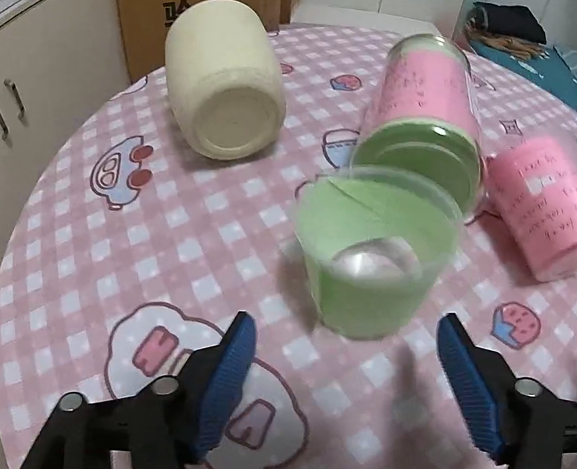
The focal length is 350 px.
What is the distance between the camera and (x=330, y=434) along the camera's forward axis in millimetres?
121

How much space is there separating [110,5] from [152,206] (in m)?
0.97

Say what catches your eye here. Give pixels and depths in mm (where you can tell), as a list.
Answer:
- pink cup (549,205): 133 mm
- pink checked table (122,234): 179 mm
- green plastic cup (373,257)
- green lid (425,116): 136 mm
- cream cup (226,78): 162 mm

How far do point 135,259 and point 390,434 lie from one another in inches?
5.80

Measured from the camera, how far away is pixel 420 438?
0.383 ft

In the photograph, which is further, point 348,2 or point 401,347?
point 348,2

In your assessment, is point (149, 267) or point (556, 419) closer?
point (556, 419)

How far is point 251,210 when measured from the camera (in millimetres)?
190

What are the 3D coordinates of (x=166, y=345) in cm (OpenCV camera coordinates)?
(-5.6, 4.9, 14.3)

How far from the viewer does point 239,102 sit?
6.80 inches

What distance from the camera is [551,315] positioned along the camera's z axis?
0.14m

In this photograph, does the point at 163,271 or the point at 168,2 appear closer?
the point at 163,271

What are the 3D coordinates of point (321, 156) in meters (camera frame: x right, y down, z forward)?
(0.020, -0.050, 0.216)

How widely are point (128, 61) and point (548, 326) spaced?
1.20m

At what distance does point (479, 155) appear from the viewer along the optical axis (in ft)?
0.44

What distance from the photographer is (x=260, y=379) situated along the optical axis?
0.14 metres

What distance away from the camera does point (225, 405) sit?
3.20 inches

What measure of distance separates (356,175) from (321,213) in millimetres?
23
